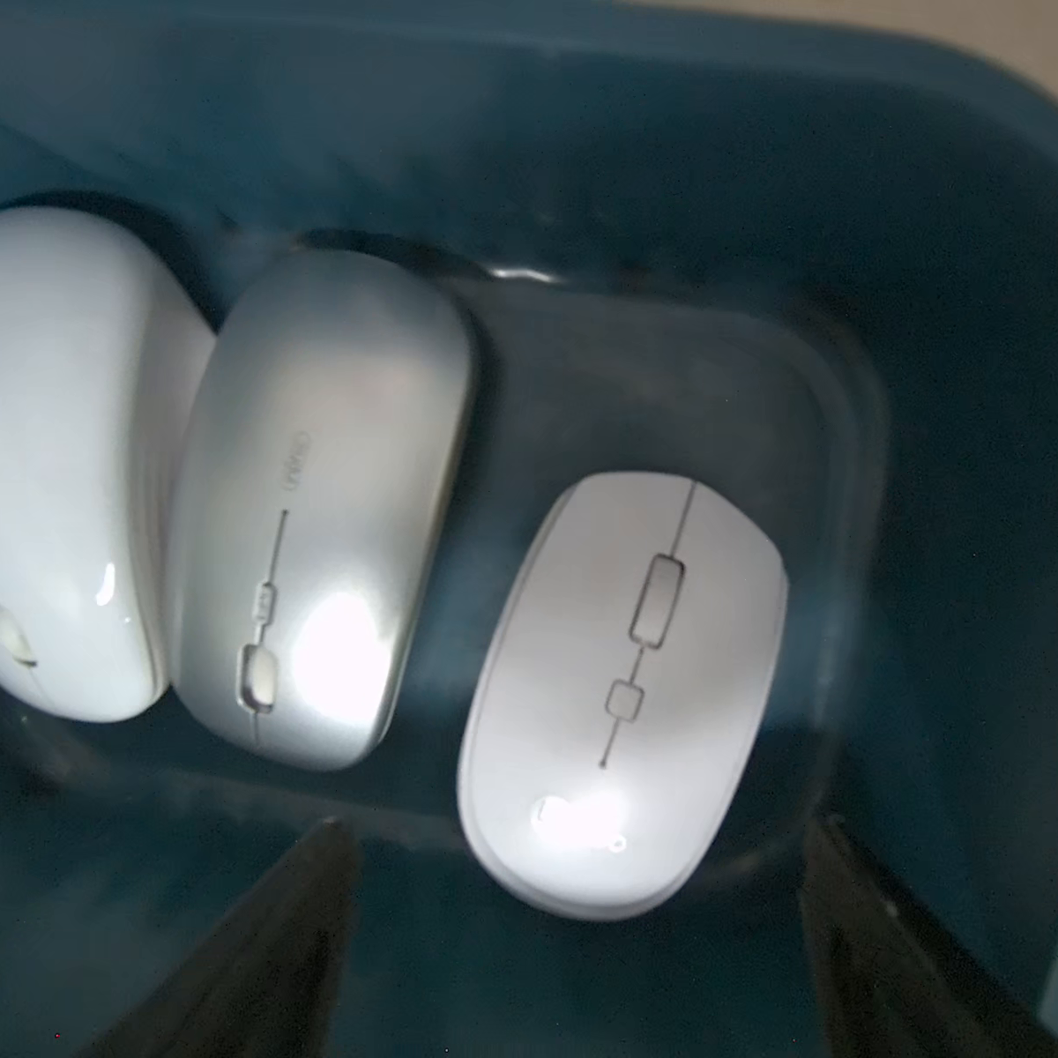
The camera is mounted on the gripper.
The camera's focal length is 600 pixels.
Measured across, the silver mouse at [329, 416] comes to 5.3 centimeters.
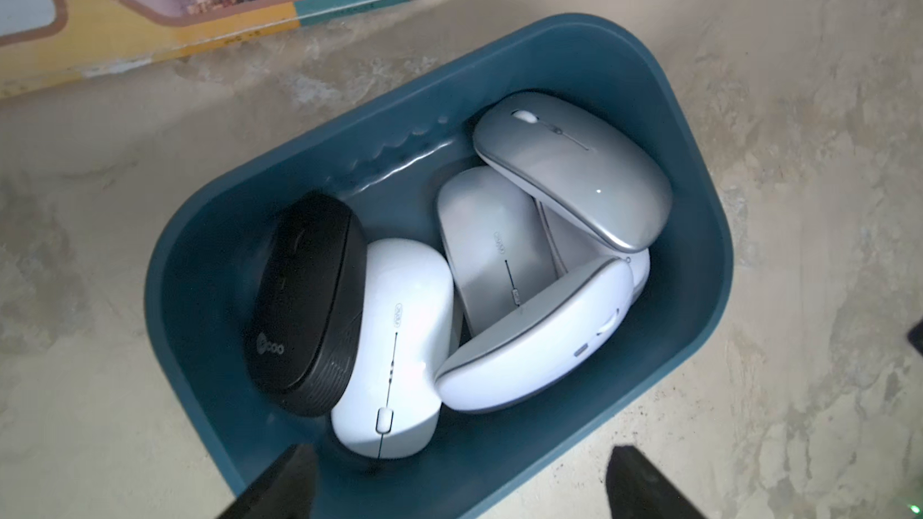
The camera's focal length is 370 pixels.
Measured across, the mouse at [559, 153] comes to 5.3 centimeters.
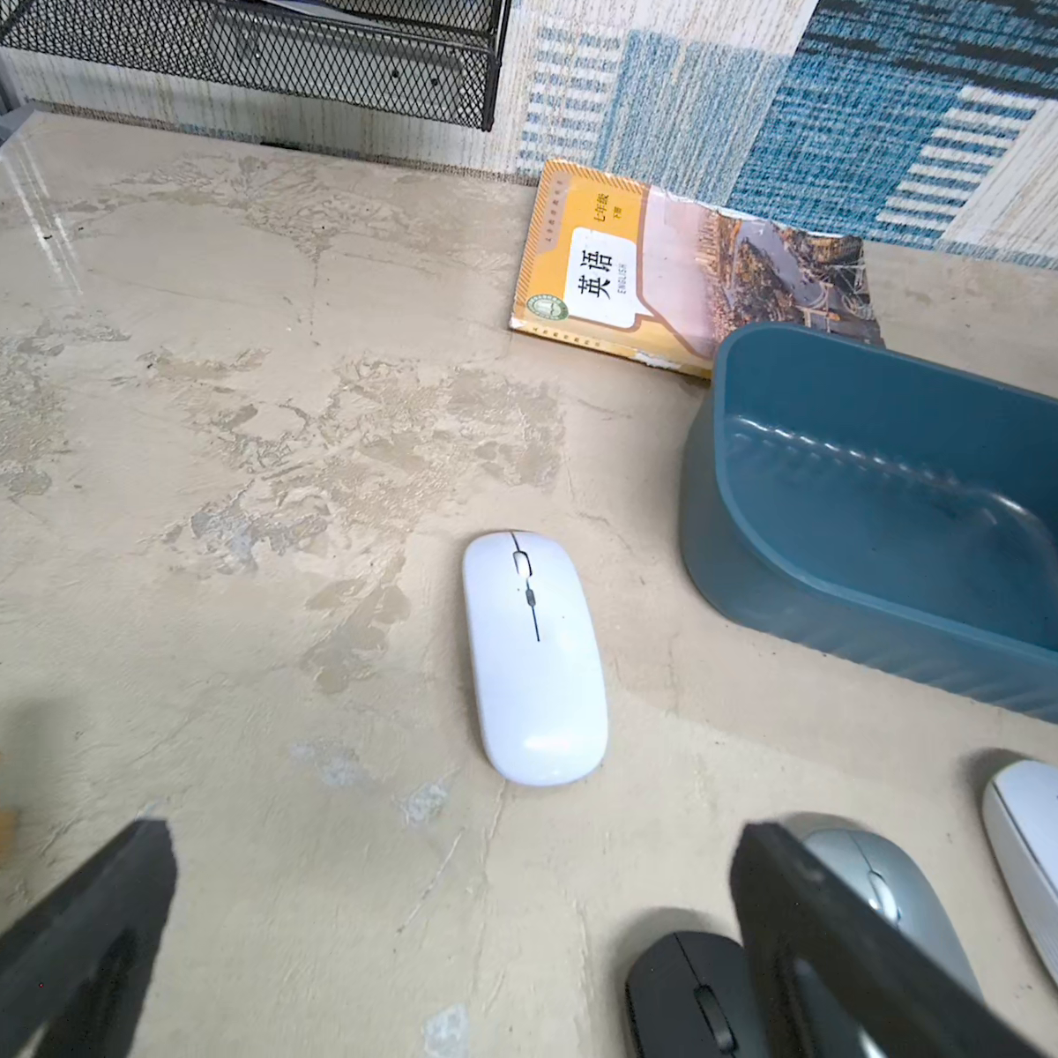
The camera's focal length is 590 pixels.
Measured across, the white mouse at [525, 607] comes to 5.4 centimeters.
